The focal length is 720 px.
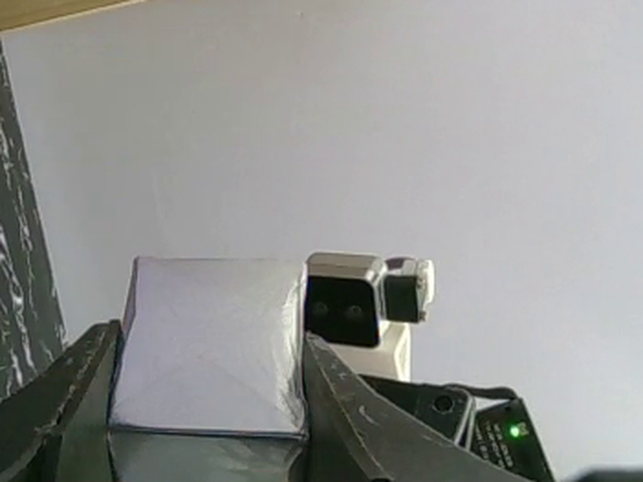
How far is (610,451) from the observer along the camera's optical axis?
90.2 cm

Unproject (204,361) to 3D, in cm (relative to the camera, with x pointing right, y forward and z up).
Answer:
(-2.1, 12.5, -2.1)

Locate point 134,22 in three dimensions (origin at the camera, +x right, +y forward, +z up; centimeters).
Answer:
(-21.4, 80.1, 25.0)

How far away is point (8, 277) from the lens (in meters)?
0.651

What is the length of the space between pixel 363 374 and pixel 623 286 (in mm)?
612

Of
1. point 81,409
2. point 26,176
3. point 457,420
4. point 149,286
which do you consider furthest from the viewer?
point 26,176

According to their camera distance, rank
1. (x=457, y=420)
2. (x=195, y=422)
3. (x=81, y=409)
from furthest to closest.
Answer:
(x=457, y=420)
(x=195, y=422)
(x=81, y=409)

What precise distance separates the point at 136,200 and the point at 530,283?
1.541 feet

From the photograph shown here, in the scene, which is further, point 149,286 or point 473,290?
point 473,290

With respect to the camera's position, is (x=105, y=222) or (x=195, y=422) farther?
(x=105, y=222)

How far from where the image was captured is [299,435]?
116mm

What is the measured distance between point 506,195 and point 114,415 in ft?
2.575

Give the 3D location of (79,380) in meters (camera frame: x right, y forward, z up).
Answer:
(-0.037, 0.105, -0.021)

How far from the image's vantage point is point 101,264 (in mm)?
825

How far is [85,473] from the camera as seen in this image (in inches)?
3.55

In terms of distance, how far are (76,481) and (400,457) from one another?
0.128ft

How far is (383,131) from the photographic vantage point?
0.836 metres

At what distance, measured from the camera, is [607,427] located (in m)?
0.898

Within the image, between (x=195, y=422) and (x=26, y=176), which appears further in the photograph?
(x=26, y=176)

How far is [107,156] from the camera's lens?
2.666 ft

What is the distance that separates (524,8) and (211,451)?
80.9cm

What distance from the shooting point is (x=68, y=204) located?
81.3 cm

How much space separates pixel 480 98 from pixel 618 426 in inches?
16.70
